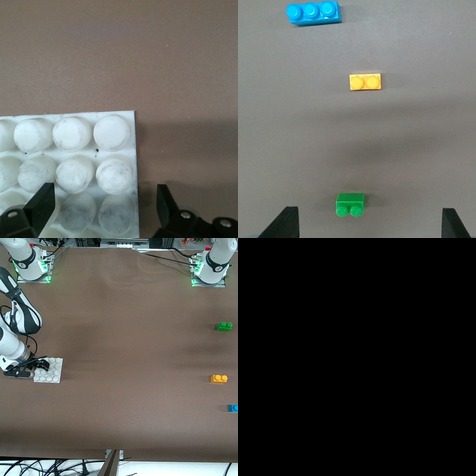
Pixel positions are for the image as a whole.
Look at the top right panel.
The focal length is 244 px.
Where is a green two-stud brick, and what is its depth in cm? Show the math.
Position in the image: (351, 204)
Endpoints: (336, 204), (364, 204)
Apparent size = 364 - 336 = 28 px
Actual size: about 6.4 cm
Distance = focal length * actual size / apparent size = 244 * 6.4 / 28 = 55.8 cm
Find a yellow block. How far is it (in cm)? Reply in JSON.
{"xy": [366, 82], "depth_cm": 48.7}
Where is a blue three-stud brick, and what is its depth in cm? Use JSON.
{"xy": [313, 12], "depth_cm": 44.7}
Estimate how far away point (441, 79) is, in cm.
52.8
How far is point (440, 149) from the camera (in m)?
0.567
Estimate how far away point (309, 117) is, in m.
0.543
